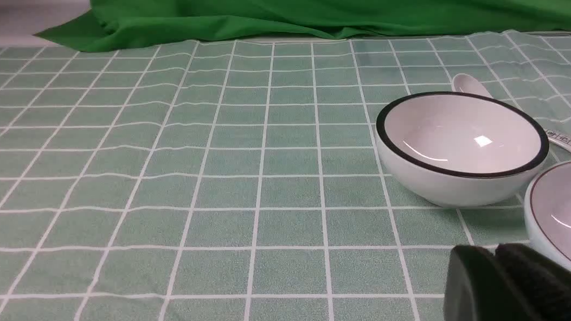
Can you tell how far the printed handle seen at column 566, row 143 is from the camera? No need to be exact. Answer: 40 cm
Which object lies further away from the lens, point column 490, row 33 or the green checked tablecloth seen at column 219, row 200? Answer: Point column 490, row 33
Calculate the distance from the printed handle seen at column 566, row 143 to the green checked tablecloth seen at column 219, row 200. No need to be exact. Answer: 29 cm
